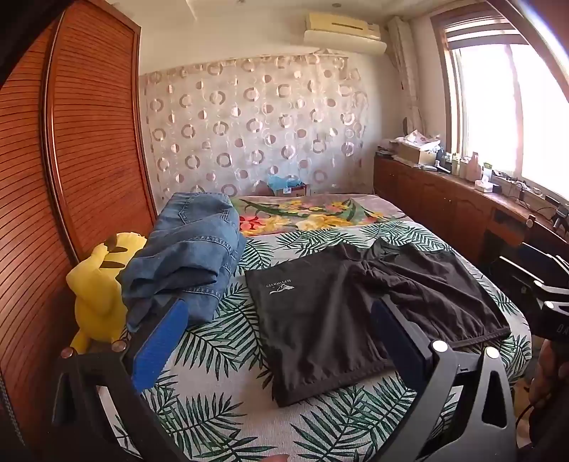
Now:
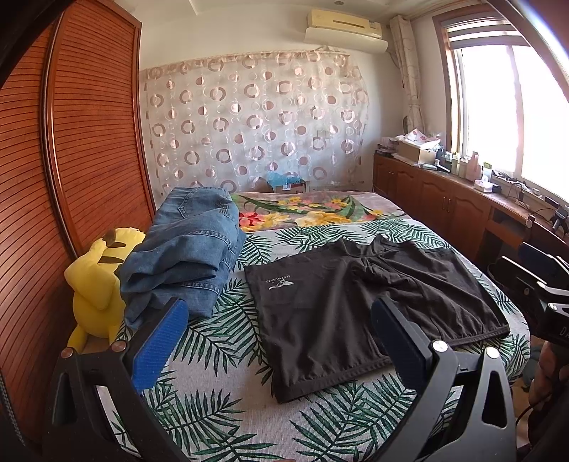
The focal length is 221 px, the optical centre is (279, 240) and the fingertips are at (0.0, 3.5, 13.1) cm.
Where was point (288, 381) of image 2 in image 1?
[289, 385]
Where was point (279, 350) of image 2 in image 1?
[280, 354]
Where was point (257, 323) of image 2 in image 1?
[258, 328]
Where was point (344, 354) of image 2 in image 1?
[345, 357]
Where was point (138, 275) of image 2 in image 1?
[140, 281]
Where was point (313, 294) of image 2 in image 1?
[313, 298]
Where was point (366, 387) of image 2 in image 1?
[367, 390]
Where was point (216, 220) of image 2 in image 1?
[216, 226]
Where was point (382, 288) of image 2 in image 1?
[382, 291]
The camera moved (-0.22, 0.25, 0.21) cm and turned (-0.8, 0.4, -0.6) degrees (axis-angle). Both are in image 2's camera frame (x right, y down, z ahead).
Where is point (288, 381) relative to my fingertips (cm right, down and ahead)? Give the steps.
Match in image 1: (289, 385)
Lens distortion: too large to triangulate
Estimated depth: about 18.7 cm
Right of the camera: about 0.9 cm
Down from the camera: about 14.2 cm
Offset = (right, down, depth) - fingertips = (0.9, 14.2, 18.7) - (0.0, 3.5, 13.1) = (0.9, 10.7, 5.6) cm
Would closing now pinch that exact spot? no
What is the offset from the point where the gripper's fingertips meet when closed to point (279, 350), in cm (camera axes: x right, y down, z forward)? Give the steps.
Match in image 1: (280, 354)
Lens distortion: small
Corrected for the turn = (280, 354) rotated by (0.8, -0.4, 0.6) degrees = (277, 350)
Parallax in x = 277 - 279 = -2 px, too small to triangulate
Estimated depth: about 22.5 cm
Right of the camera: about 0.0 cm
Down from the camera: about 12.4 cm
Offset = (right, down, depth) - fingertips = (0.0, 12.4, 22.5) - (0.0, 3.5, 13.1) = (0.0, 8.9, 9.4) cm
Would closing now pinch that exact spot? no
